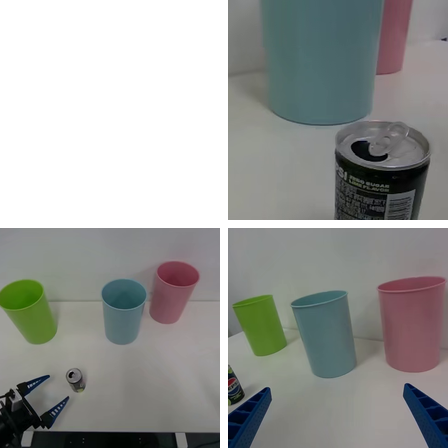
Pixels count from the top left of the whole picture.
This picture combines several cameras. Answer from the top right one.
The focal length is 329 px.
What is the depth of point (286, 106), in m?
0.425
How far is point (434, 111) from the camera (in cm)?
48.9
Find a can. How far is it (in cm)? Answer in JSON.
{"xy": [377, 210], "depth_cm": 17.1}
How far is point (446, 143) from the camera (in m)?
0.401
